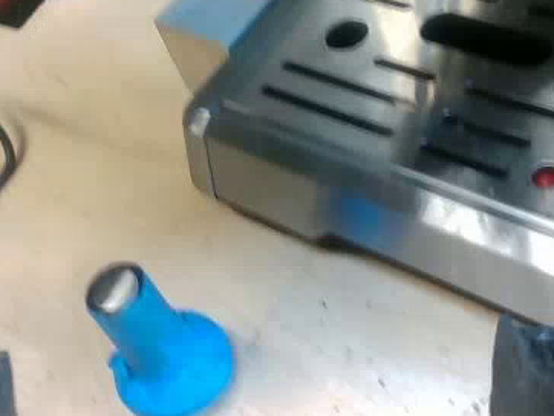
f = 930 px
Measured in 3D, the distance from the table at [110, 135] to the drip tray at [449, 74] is 0.21 meters.
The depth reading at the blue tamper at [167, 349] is 0.35 meters.
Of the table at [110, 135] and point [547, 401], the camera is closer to point [547, 401].
